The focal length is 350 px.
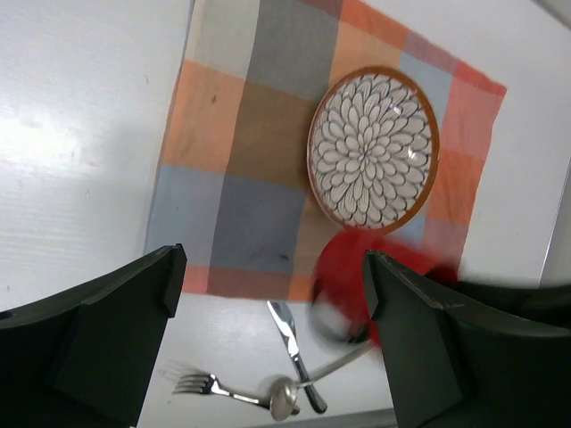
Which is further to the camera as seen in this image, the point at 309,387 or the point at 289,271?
the point at 309,387

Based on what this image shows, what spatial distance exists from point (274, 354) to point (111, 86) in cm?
35.6

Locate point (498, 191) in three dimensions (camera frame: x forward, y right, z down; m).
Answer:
(0.593, 0.363, -0.044)

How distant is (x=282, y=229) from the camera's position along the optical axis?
0.418 meters

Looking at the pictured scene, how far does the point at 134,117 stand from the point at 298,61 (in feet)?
0.614

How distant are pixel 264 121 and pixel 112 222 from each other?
18.9cm

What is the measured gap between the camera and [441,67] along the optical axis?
489mm

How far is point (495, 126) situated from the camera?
0.561 meters

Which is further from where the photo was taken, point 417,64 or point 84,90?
point 417,64

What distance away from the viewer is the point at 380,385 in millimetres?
546

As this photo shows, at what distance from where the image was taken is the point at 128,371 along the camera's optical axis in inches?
4.17

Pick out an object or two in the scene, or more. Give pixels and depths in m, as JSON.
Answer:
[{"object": "plate", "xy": [374, 147], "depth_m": 0.458}]

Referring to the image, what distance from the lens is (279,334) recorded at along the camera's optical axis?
1.471ft

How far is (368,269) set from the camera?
15.0cm

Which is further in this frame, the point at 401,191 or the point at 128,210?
the point at 401,191

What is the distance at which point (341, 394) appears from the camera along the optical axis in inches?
20.19

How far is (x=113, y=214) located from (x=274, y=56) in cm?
23.5

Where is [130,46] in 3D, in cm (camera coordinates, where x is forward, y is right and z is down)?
(32.3, -14.4, -15.9)
